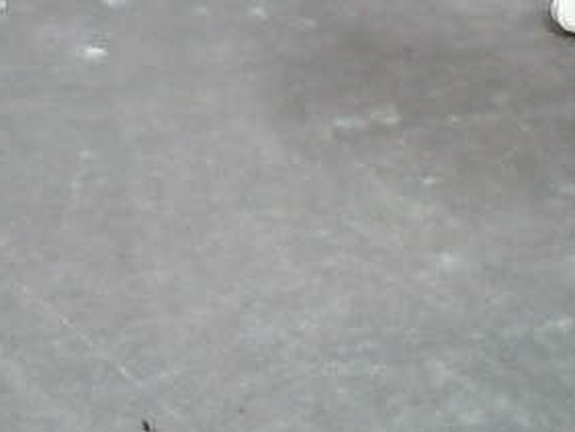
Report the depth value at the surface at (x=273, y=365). 281mm from the camera.
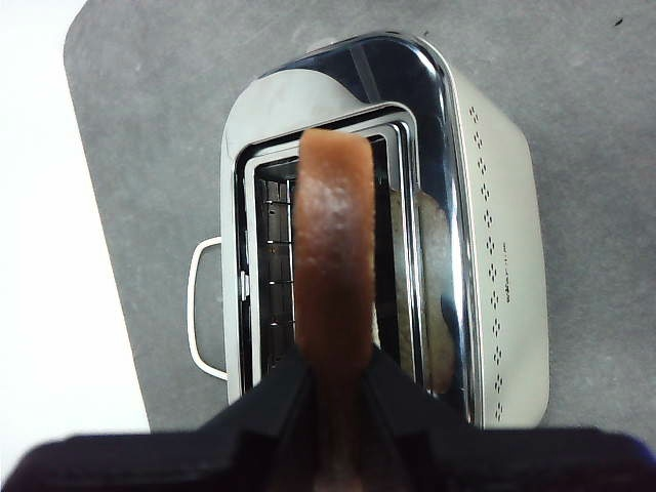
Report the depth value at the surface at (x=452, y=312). 207mm from the camera.
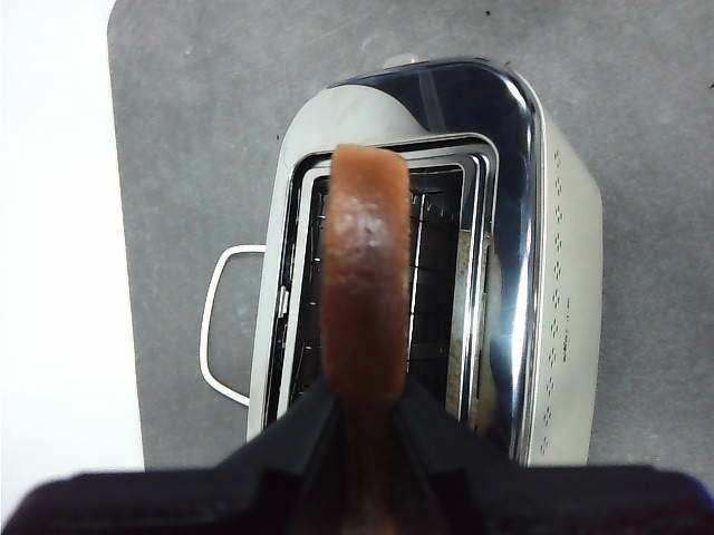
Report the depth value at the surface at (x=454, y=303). 224mm from the camera.
